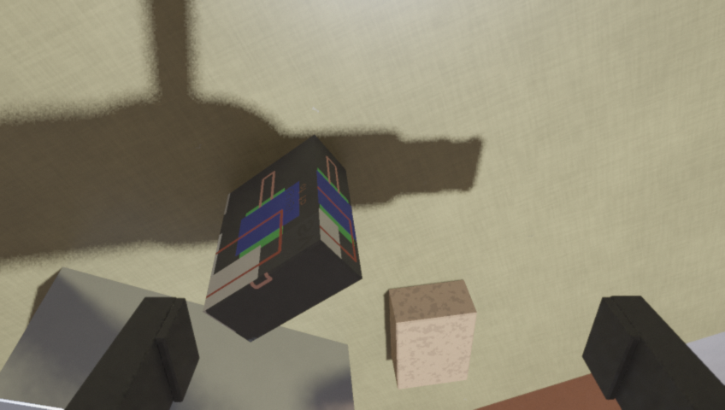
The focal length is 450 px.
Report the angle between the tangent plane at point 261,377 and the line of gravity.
0 deg
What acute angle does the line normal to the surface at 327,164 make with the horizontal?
0 deg
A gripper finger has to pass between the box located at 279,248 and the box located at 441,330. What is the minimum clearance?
0.084 m
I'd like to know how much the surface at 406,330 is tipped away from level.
0 deg
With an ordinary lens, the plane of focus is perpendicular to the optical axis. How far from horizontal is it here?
37 deg
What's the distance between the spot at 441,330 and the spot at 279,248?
0.137 m
